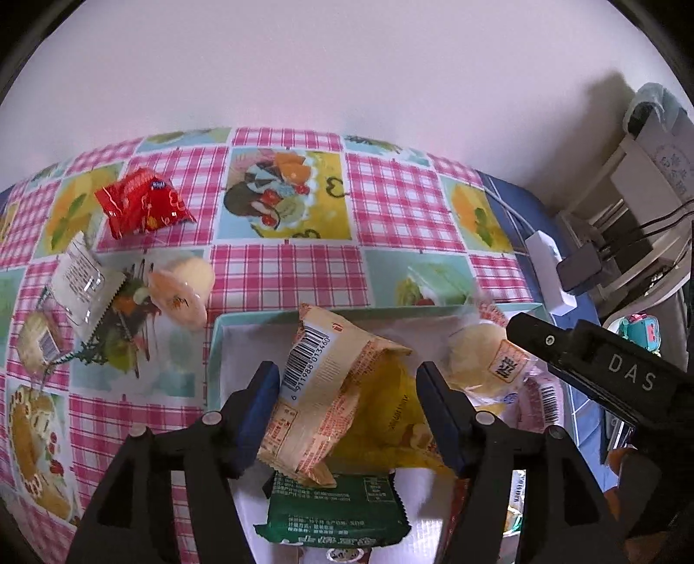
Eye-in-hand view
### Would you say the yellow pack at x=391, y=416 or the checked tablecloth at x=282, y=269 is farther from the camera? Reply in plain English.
As for the yellow pack at x=391, y=416 and the checked tablecloth at x=282, y=269, the farther away is the checked tablecloth.

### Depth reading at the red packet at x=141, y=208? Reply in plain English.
Relative to the camera, the red packet at x=141, y=208 sits at a depth of 14.5 centimetres.

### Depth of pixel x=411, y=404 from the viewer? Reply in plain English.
From the viewpoint of this photo, pixel x=411, y=404 is 13.0 centimetres away.

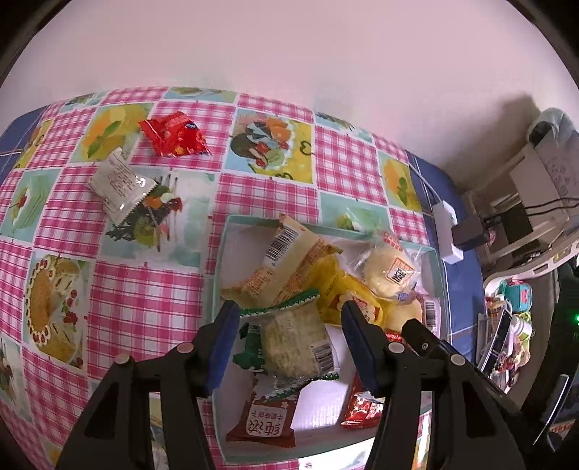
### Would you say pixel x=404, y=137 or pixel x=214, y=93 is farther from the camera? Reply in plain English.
As for pixel x=404, y=137 and pixel x=214, y=93, the farther away is pixel x=404, y=137.

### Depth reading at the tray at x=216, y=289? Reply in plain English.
Relative to the camera, the tray at x=216, y=289 sits at a depth of 18.0 centimetres.

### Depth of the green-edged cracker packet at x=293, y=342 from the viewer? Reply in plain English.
From the viewpoint of this photo, the green-edged cracker packet at x=293, y=342 is 14.4 centimetres away.

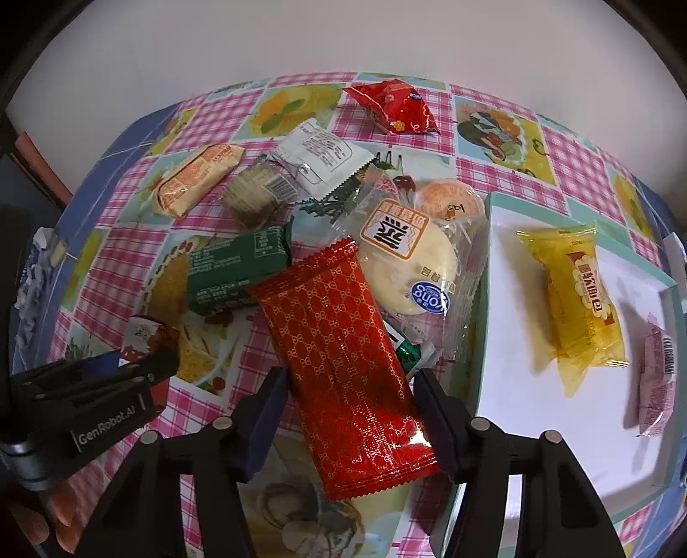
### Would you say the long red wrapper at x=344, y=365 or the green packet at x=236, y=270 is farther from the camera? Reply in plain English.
As for the long red wrapper at x=344, y=365 and the green packet at x=236, y=270, the farther away is the green packet.

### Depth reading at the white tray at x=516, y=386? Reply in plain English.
Relative to the camera, the white tray at x=516, y=386 sits at a depth of 13.3 centimetres.

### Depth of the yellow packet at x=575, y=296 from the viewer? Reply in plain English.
From the viewpoint of this photo, the yellow packet at x=575, y=296 is 11.0 centimetres away.

